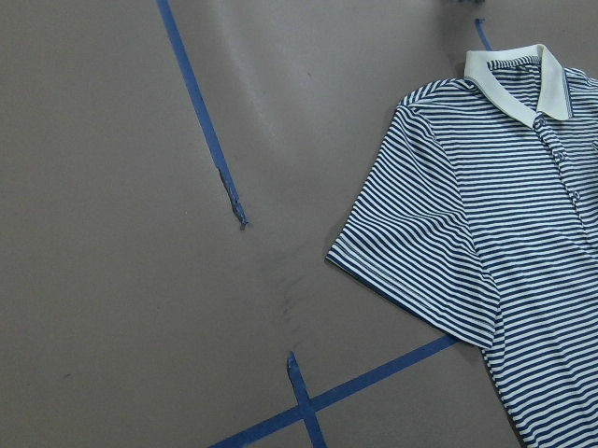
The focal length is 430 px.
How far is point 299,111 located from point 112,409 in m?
0.291

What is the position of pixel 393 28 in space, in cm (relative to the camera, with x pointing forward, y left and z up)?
(50.9, -11.0, 23.2)

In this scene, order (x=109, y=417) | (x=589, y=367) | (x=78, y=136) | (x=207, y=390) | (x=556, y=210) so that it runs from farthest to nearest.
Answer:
(x=556, y=210) → (x=589, y=367) → (x=78, y=136) → (x=207, y=390) → (x=109, y=417)

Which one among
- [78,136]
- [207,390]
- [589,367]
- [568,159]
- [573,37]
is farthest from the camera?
[573,37]

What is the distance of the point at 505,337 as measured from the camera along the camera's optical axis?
40.2 centimetres

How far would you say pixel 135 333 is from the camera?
0.298 metres

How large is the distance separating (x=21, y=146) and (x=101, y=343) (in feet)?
0.509

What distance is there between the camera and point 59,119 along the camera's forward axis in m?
0.331

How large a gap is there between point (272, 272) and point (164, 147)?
0.133m

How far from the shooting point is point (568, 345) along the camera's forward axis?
429 mm

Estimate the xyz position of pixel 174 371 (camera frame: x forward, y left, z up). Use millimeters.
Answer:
(298, 86, -99)

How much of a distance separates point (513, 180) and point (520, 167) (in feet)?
0.083

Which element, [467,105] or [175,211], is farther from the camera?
[467,105]

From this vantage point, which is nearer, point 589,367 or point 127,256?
point 127,256

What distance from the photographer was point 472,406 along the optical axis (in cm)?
36.9

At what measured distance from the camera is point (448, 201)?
0.437m

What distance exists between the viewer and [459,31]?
0.552m

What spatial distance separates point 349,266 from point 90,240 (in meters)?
0.204

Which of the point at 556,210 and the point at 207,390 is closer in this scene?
the point at 207,390

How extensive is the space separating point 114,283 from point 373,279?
0.677 feet

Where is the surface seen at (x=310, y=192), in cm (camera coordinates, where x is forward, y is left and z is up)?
(38.8, -1.0, 3.0)

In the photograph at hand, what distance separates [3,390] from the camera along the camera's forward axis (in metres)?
0.261

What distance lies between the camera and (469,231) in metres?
0.429
